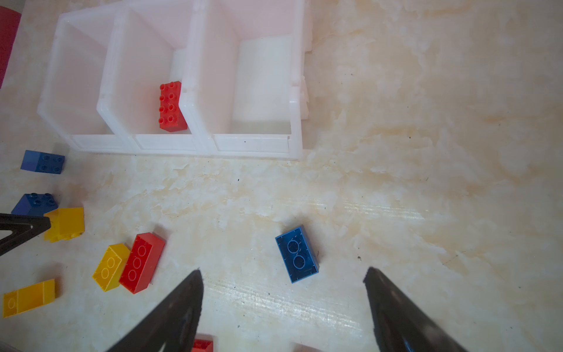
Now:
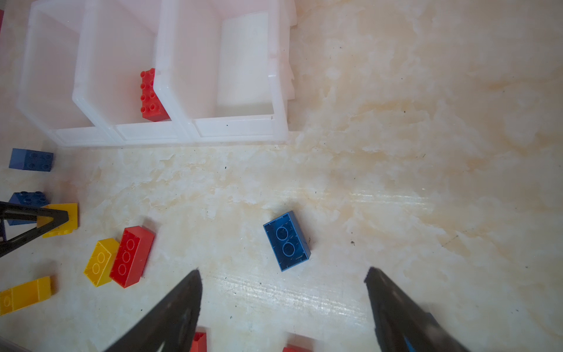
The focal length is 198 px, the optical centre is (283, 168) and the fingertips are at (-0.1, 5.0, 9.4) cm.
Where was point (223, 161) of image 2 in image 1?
[236, 173]
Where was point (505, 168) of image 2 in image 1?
[501, 195]
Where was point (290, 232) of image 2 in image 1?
[300, 245]
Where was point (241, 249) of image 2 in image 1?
[251, 259]
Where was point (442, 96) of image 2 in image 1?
[444, 125]
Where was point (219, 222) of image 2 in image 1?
[230, 232]
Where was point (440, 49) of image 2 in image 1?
[443, 82]
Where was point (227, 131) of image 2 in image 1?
[244, 147]
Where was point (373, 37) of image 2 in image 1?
[382, 67]
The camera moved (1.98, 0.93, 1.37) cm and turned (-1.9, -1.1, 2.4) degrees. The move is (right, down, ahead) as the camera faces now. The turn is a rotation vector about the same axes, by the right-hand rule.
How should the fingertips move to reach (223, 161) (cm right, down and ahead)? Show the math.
Match in image 1: (236, 173)
Lens distortion: small
Without the rotation = (236, 173) rotated by (1.9, 1.1, -2.4) degrees = (240, 168)
Disparity in x = 240 - 223 = 17 px
Pixels from centre = 240 - 283 = -43 px
Depth = (focal length × move right - pixels from centre × move ahead) / disparity = (198 × 1.98 - (-43) × 1.37) / 17 = (392.04 - (-58.91)) / 17 = 450.95 / 17 = 26.5 cm
Right of the camera = (x - centre x) × depth / focal length = (223 - 283) × 26.5 / 198 = -8.0 cm
Down from the camera = (y - centre y) × depth / focal length = (161 - 168) × 26.5 / 198 = -0.9 cm
Offset = (right, down, depth) - fingertips = (-8.0, -0.9, 26.5) - (-0.1, 5.0, 9.4) = (-7.9, -5.9, 17.1) cm
Would closing now pinch that exact spot? no
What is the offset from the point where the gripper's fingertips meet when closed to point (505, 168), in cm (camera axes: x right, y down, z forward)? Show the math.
Match in image 1: (501, 195)
Lens distortion: small, but non-square pixels can throw off triangulation
Depth ≈ 18.0 cm
Right of the camera ≈ 20.4 cm
Down from the camera ≈ 0.0 cm
Offset = (right, down, depth) - fingertips = (20.4, 0.0, 18.0) - (-0.1, 5.0, 9.4) = (20.5, -5.0, 8.6) cm
Would closing now pinch that exact spot? no
